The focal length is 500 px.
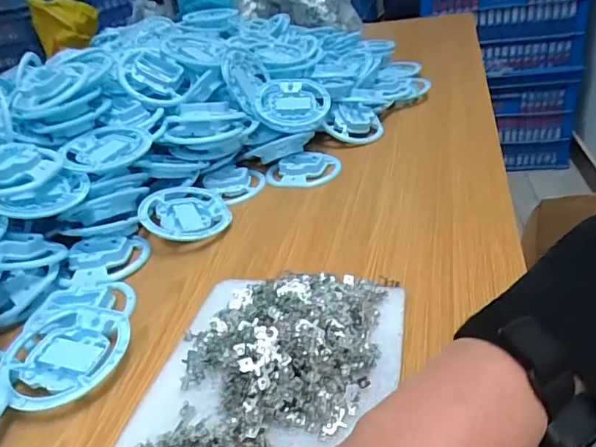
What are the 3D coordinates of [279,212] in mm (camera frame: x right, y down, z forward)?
(-23, -13, 631)

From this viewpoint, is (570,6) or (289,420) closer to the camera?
(289,420)

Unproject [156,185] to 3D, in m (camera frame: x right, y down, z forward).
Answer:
(-0.188, -0.051, 0.673)

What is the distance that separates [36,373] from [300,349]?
0.231 meters

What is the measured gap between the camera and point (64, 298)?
511 millimetres

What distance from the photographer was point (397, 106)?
34.04 inches

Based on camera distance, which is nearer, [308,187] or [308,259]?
[308,259]

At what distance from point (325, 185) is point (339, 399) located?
1.210 ft

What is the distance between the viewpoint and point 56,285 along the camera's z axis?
55.4 centimetres

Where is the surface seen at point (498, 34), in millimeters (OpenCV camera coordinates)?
(714, -671, 1737)

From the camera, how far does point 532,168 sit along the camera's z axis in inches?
81.96

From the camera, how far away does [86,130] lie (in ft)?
2.137

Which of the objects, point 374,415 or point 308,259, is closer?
point 374,415

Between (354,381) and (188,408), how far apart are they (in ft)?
0.399

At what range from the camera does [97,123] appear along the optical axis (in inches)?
26.33

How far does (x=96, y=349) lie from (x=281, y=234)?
0.233m

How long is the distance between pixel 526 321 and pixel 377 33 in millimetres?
1334

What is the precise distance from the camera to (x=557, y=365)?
24.0 centimetres

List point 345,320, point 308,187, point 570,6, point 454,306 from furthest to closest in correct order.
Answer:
point 570,6 → point 308,187 → point 454,306 → point 345,320

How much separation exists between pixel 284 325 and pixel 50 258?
30.3 cm

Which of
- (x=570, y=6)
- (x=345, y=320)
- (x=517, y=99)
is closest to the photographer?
(x=345, y=320)

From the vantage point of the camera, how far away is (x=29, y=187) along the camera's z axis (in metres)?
0.546

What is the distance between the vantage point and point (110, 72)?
729mm
